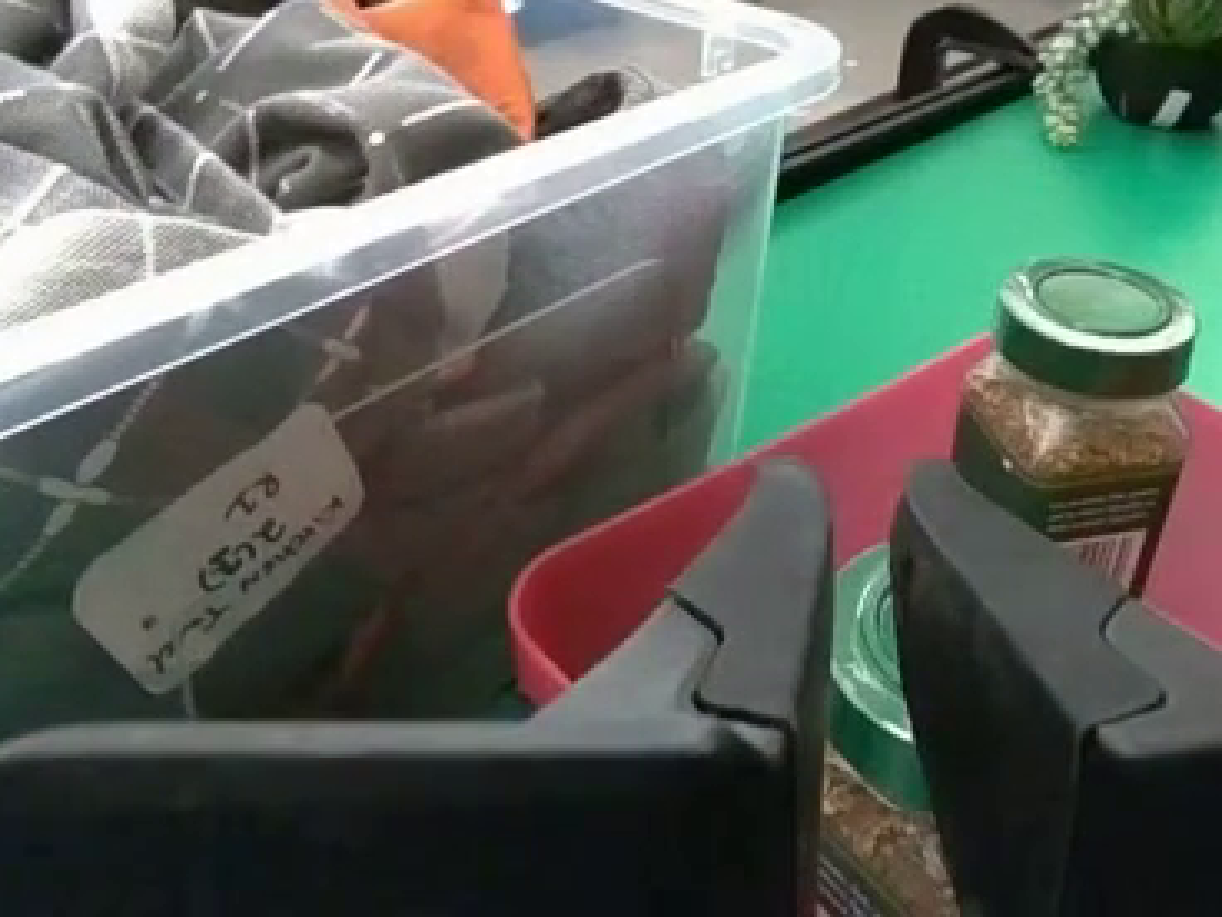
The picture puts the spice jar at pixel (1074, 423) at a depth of 23.9 centimetres.
